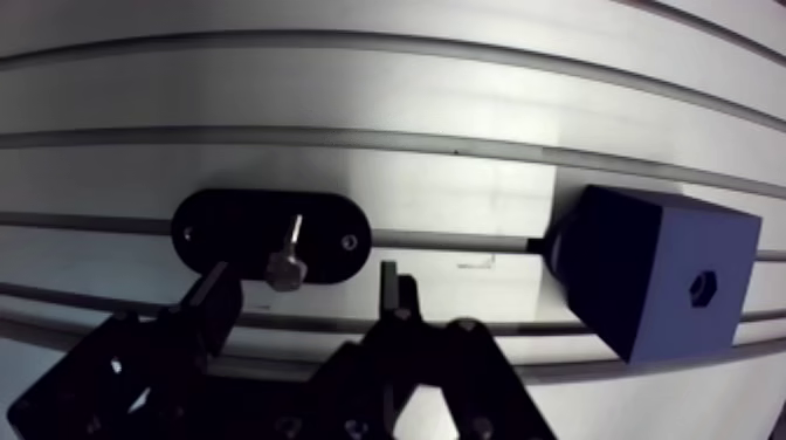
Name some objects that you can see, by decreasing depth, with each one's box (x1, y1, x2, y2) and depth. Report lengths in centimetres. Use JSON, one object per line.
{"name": "black oval plate", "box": [171, 190, 371, 284], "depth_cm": 21.4}
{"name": "silver key", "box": [266, 214, 308, 293], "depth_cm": 17.8}
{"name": "blue box", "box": [552, 186, 761, 363], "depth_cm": 17.0}

